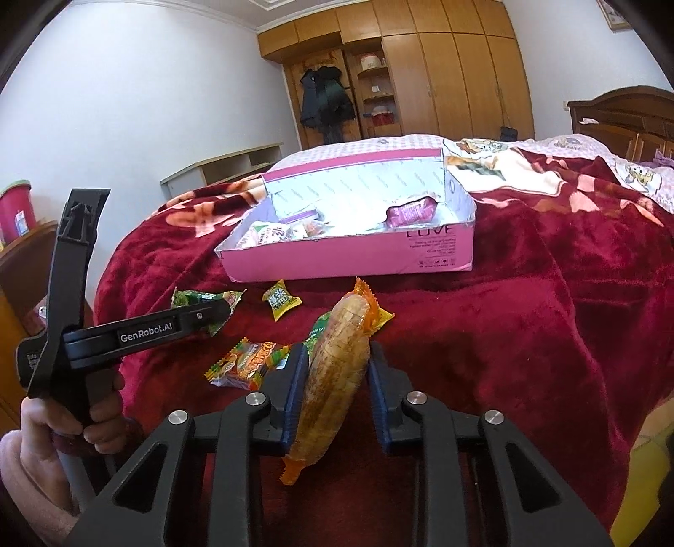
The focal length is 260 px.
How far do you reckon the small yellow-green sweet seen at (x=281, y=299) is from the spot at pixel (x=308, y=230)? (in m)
approx 0.114 m

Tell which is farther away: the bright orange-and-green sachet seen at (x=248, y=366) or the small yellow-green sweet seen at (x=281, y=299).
The small yellow-green sweet.

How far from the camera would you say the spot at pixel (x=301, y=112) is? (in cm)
293.8 cm.

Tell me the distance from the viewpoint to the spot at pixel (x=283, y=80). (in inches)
I'd estimate 107.4 in.

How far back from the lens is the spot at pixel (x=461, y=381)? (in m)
The spot at pixel (x=461, y=381) sits about 0.139 m away.

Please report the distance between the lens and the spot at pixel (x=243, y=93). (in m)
I'd say 2.039 m.

